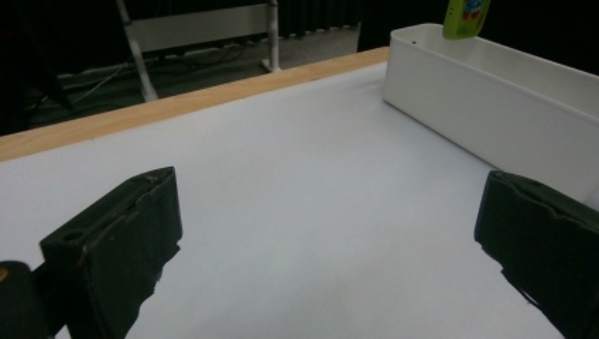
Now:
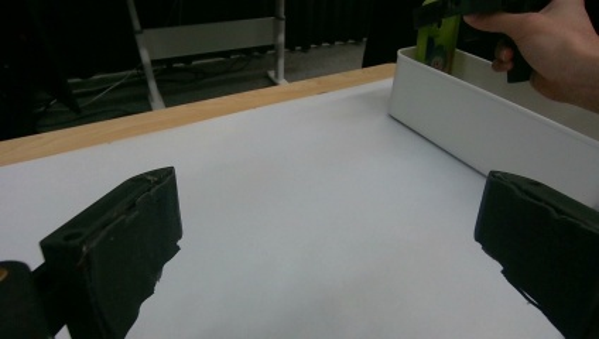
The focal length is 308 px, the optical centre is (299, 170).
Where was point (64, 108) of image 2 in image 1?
[55, 104]
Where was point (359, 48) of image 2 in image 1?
[354, 33]
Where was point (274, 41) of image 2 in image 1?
[268, 29]
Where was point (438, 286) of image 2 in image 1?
[436, 278]
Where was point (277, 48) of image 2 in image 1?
[271, 36]
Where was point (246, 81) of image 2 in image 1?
[240, 70]
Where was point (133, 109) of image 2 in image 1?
[126, 103]
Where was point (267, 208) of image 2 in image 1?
[258, 202]
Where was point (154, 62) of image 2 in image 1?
[146, 55]
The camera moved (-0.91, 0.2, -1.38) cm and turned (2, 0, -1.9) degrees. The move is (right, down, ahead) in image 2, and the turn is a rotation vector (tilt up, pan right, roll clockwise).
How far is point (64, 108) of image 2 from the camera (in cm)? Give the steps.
Same point in image 1: (55, 104)
Lens distortion: small
With the camera's turn undone = (55, 104) rotated by (-2, 0, 1.9) degrees = (59, 107)
Shift in x = 59 − 64 = -5 px, too small to triangulate
Depth by eye ≈ 162.5 cm
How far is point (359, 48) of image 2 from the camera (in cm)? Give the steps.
Same point in image 1: (354, 33)
Lens distortion: small
With the camera's turn undone = (354, 33) rotated by (-2, 0, 1.9) degrees = (357, 48)
Shift in x = 357 − 359 = -2 px, too small to triangulate
Depth by eye ≈ 263.9 cm
